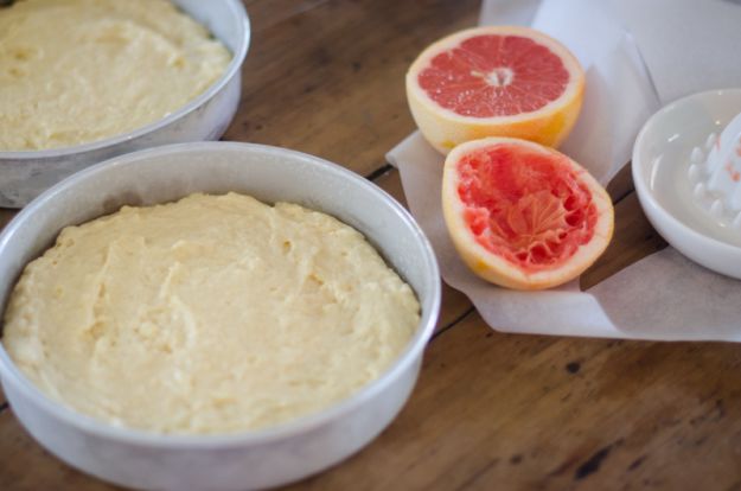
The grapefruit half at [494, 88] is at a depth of 31.3 inches.
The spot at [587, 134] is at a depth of 32.4 inches.
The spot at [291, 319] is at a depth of 27.2 inches.
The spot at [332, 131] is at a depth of 32.7 inches.
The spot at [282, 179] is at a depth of 29.7 inches.
